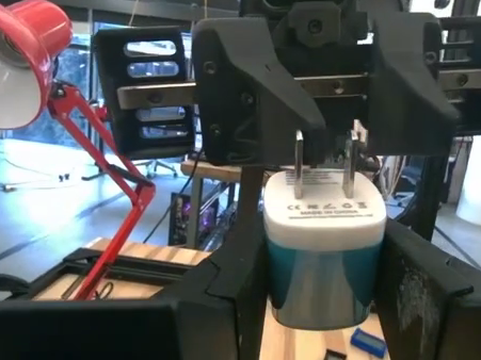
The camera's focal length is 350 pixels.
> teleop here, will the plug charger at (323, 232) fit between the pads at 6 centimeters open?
yes
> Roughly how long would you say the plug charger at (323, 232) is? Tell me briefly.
Along its longest axis, the plug charger at (323, 232) measures 4.5 centimeters.
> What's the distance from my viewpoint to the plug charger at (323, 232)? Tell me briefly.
From the lens, the plug charger at (323, 232) is about 8.2 centimeters away.
